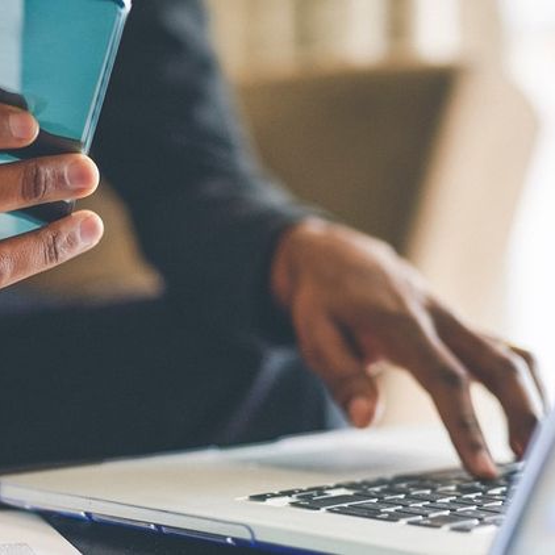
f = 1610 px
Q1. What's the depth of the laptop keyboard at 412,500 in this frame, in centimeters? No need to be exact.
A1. It's about 65 centimeters away.

